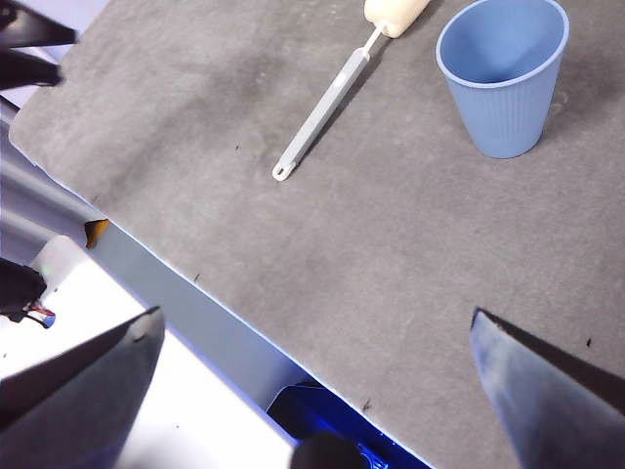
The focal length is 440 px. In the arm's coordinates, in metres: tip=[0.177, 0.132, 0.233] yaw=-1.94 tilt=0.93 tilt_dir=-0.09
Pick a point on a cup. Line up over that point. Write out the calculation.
Cup: at (503, 73)
Spot straight below the gripper: (425, 414)
Error right in the image ≈ 0.098 m
Error up in the image ≈ 0.244 m
Image right, in the arm's axes = (cos(yaw), sin(yaw)) = (cos(-1.94), sin(-1.94)) = (-0.361, -0.933)
Image up, in the arm's axes = (-sin(yaw), cos(yaw)) = (0.933, -0.361)
Move = error right × image right + error up × image up = 0.098 × (-0.361, -0.933) + 0.244 × (0.933, -0.361) = (0.192, -0.180) m
Goal = tip + move = (0.177, 0.132) + (0.192, -0.180) = (0.369, -0.048) m
Distance to move = √(0.192² + (-0.180)²) = 0.263 m
Lined up before moving (within 0.02 m)? 0.263 ≥ 0.02, so no
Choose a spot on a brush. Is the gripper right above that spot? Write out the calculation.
Brush: at (322, 112)
Spot straight below the gripper: (425, 414)
Error right in the image ≈ -0.068 m
Error up in the image ≈ 0.287 m
Image right, in the arm's axes = (cos(yaw), sin(yaw)) = (cos(-1.94), sin(-1.94)) = (-0.361, -0.933)
Image up, in the arm's axes = (-sin(yaw), cos(yaw)) = (0.933, -0.361)
Move = error right × image right + error up × image up = -0.068 × (-0.361, -0.933) + 0.287 × (0.933, -0.361) = (0.292, -0.040) m
Goal = tip + move = (0.177, 0.132) + (0.292, -0.040) = (0.469, 0.092) m
Distance to move = √(0.292² + (-0.040)²) = 0.295 m
Lined up (within 0.02 m)? 0.295 ≥ 0.02, so no
